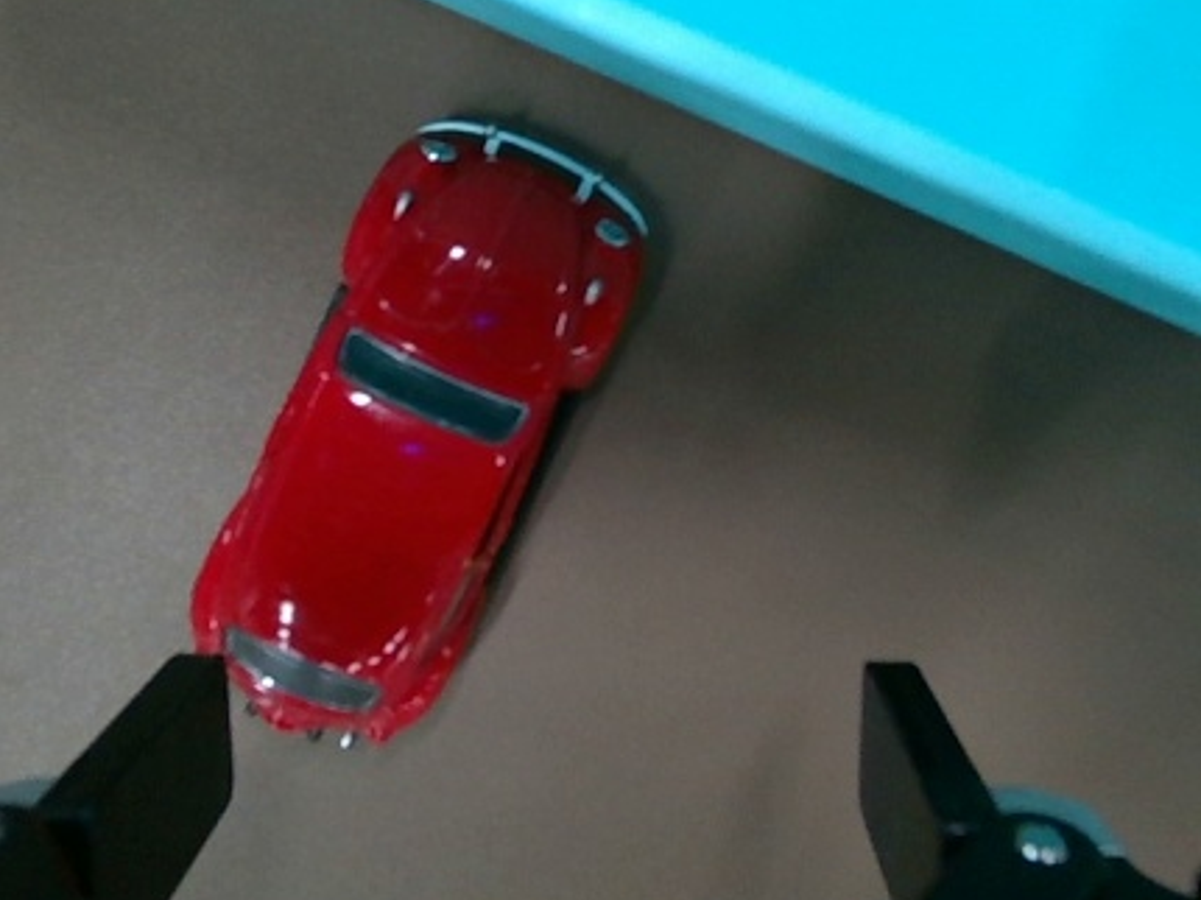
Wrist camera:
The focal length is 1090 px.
The longest side of the toy at (492, 258) is approximately 10.7 cm.
A grasp on the toy at (492, 258) requires a jaw opening of about 4.0 cm.
Measured from the camera, the toy at (492, 258) is 17.2 cm away.
